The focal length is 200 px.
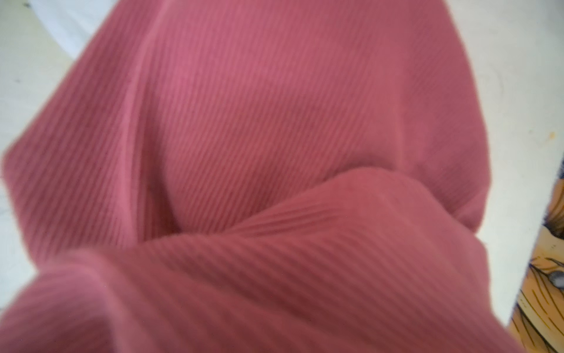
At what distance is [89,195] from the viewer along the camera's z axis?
0.185 ft

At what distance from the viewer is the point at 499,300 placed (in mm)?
160

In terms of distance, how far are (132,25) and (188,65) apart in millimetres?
21

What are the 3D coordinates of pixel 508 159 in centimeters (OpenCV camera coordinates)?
(16.2, -1.8, 13.8)

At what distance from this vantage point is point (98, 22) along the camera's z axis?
80 mm

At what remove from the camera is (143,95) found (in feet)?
0.186

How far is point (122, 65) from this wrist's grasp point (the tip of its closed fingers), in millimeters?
101

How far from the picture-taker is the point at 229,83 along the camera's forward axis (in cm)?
5.7

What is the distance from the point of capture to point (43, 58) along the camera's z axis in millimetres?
79

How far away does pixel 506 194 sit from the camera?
0.469 feet

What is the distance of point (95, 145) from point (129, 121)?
1.2 cm

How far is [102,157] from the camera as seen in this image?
57 mm

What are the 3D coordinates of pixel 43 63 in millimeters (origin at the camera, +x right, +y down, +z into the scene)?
(-94, -46, 79)

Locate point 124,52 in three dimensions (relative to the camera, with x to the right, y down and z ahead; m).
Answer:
(-0.044, -0.036, 0.057)

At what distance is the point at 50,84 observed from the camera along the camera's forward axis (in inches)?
3.18

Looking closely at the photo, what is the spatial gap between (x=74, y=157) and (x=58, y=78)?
0.054 metres

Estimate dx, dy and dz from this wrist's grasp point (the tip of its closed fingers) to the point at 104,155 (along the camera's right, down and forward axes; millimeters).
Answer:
(-48, -59, -38)

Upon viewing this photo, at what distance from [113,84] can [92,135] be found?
1.5cm
